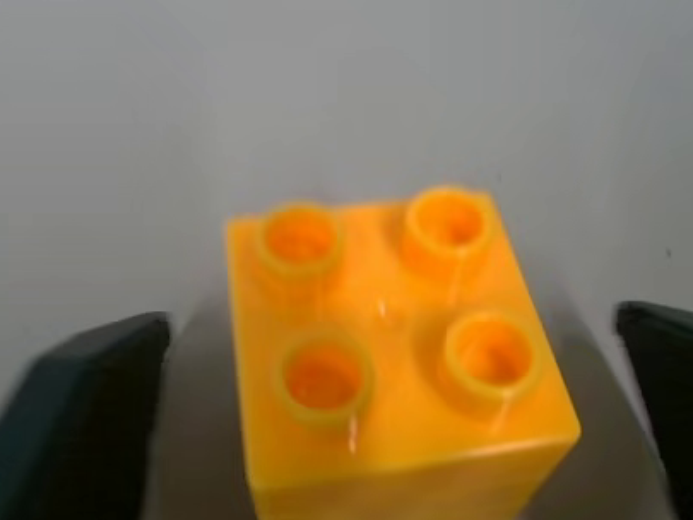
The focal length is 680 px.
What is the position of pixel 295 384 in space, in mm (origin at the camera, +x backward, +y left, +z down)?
(-72, 6, 13)

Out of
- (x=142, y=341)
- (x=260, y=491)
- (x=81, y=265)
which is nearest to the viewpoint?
(x=260, y=491)

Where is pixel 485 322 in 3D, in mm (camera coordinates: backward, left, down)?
(-73, -15, 7)

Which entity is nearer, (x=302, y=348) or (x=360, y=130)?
(x=302, y=348)

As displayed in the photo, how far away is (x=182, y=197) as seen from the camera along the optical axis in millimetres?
124

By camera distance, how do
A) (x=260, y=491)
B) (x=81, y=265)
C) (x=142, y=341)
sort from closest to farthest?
(x=260, y=491), (x=142, y=341), (x=81, y=265)

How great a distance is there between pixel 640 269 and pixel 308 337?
72 millimetres

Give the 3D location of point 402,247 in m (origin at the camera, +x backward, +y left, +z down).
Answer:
(-0.084, -0.007, -0.002)

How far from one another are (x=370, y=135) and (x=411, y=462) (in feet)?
0.267

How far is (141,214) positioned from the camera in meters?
0.122

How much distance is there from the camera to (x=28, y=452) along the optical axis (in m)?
0.060

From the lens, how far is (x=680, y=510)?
0.081 m

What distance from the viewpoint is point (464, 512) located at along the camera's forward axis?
3.23 inches

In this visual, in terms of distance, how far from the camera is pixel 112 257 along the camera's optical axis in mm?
115

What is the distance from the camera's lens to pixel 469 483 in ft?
0.250

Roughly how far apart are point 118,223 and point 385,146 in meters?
0.053

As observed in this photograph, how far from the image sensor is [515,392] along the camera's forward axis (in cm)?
6.8

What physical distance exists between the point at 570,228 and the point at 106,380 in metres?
0.085

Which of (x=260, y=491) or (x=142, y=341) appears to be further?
(x=142, y=341)

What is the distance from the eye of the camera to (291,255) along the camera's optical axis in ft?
0.274

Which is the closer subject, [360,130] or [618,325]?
[618,325]

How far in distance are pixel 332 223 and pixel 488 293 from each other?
0.021 meters
